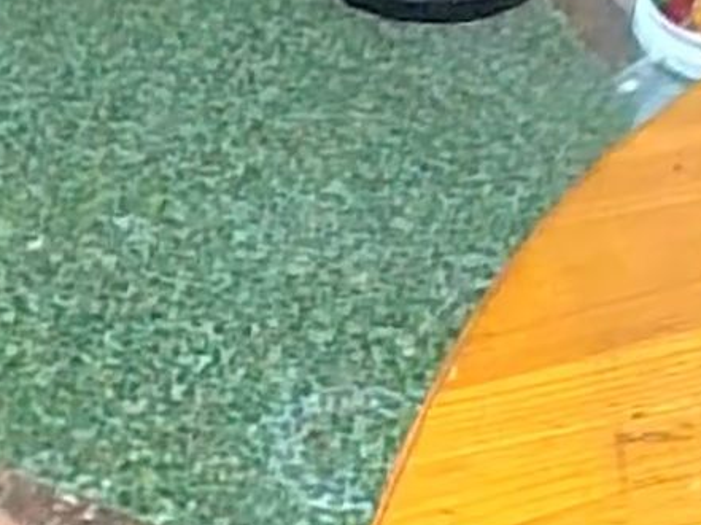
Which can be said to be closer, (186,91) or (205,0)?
(186,91)

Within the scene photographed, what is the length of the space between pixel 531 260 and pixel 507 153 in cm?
136.2

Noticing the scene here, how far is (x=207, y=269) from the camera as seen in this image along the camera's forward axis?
1.686 m

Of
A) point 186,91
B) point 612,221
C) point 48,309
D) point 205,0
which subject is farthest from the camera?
point 205,0

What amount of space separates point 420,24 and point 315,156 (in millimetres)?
420

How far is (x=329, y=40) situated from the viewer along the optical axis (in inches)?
85.77

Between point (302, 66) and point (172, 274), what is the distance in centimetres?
55.5

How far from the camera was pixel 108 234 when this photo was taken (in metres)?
1.771

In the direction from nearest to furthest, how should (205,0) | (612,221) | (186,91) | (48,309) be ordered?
(612,221) < (48,309) < (186,91) < (205,0)

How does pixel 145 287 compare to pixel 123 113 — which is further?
pixel 123 113

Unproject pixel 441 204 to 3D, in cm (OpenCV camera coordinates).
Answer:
(13.0, -8.2, 182.3)

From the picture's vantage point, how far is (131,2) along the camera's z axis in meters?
2.373

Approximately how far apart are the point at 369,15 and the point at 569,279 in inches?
68.99

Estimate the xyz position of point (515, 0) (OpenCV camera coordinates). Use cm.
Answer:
(28.2, -44.2, 219.0)

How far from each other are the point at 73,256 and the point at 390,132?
53.0cm

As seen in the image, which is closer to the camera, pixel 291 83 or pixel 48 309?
pixel 48 309

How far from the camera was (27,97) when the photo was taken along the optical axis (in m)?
2.050

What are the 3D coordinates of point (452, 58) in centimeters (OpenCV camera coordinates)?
(16.8, -33.5, 211.7)

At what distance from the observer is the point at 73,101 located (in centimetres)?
205.5

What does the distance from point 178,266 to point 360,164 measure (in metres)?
0.345

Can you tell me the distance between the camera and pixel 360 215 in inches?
71.41

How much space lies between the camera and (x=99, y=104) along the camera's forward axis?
202.5 cm

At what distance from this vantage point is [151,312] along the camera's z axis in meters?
1.646
